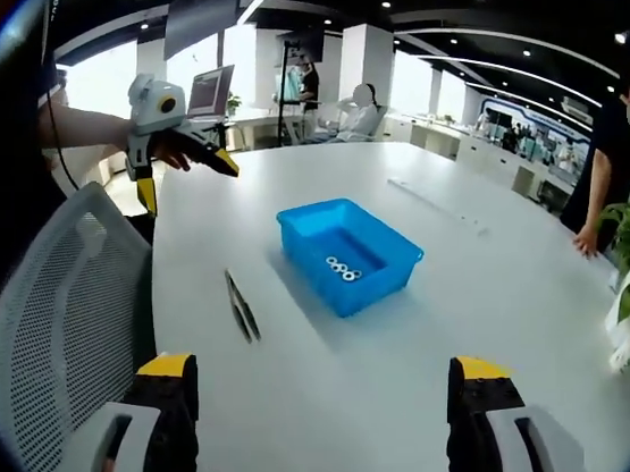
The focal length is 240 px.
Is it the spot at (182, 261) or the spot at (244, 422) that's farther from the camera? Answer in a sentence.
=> Seen from the camera, of the spot at (182, 261) and the spot at (244, 422) the further one is the spot at (182, 261).
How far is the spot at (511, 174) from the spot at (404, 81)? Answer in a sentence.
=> A string stretched from the spot at (511, 174) to the spot at (404, 81) would measure 3.37m.
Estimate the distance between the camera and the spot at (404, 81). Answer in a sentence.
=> From the lens, the spot at (404, 81) is about 3.93m away.
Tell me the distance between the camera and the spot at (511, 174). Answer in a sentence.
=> Relative to the camera, the spot at (511, 174) sits at a depth of 1.74m.
